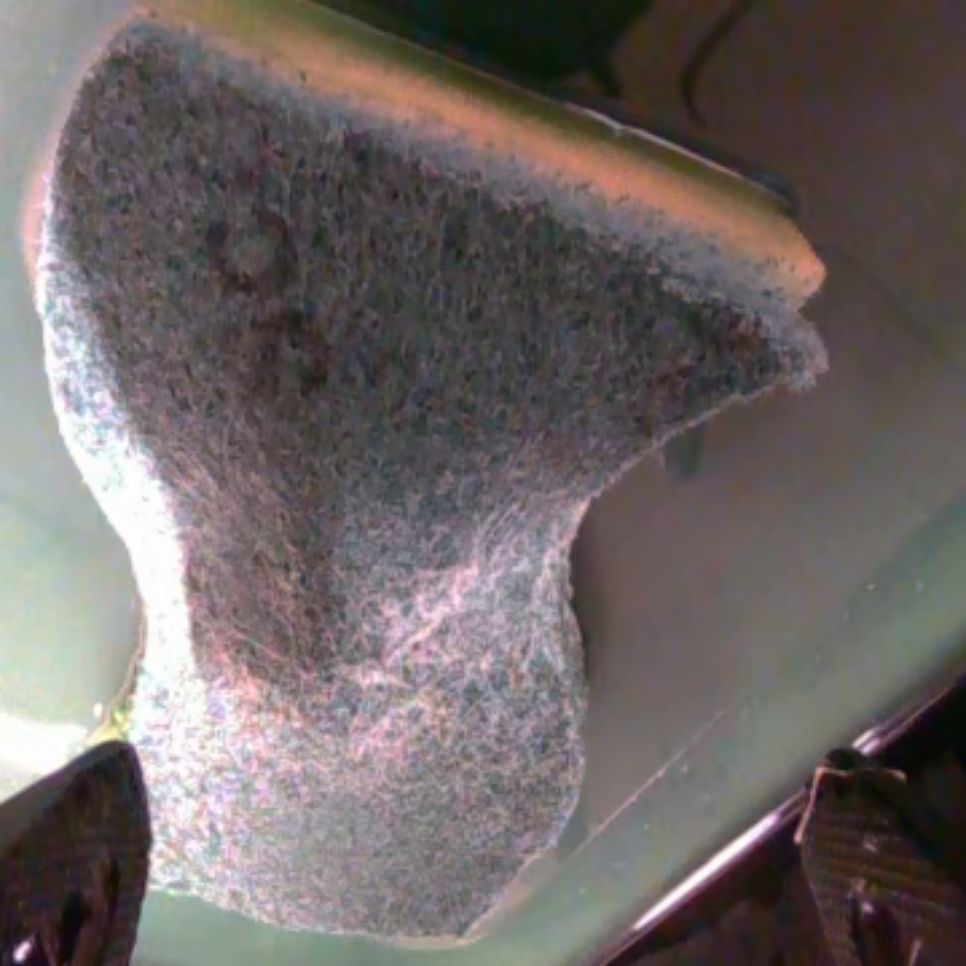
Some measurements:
Fingertips: closer than 77 millimetres to the rough grey-green sponge near (366, 511)? Reply YES or NO.

YES.

